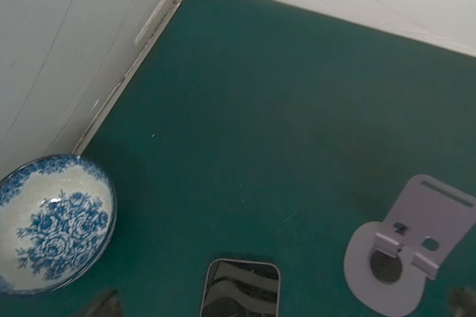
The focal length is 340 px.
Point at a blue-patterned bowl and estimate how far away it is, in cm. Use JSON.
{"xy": [43, 225], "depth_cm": 33.9}
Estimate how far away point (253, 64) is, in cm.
47.2
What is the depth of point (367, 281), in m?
0.339
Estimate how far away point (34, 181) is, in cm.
33.3
